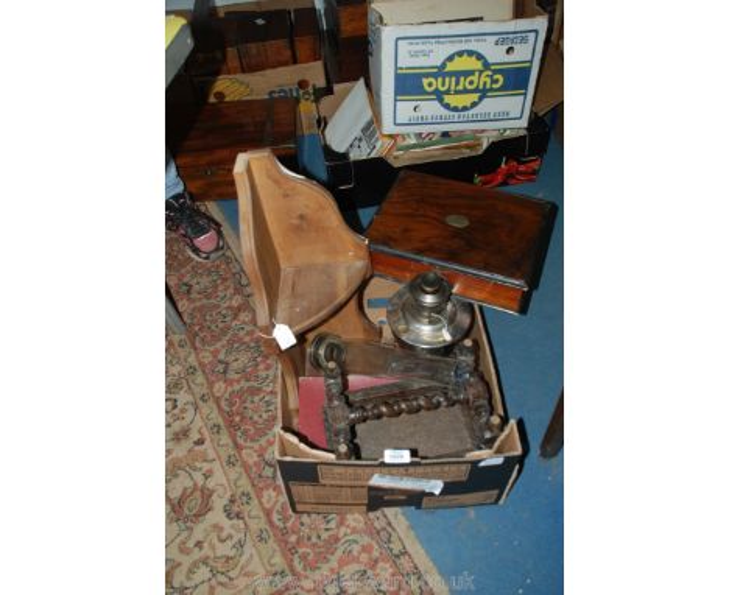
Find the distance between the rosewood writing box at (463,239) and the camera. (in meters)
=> 1.23 meters.
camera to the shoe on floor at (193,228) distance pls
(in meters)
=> 1.58 meters.
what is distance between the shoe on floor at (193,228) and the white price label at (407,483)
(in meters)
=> 0.80 meters.
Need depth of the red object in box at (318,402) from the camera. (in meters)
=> 1.23 meters.
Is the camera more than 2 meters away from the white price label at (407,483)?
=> No.
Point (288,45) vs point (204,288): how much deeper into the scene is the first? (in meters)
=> 0.29 meters.
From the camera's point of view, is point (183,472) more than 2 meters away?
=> No.
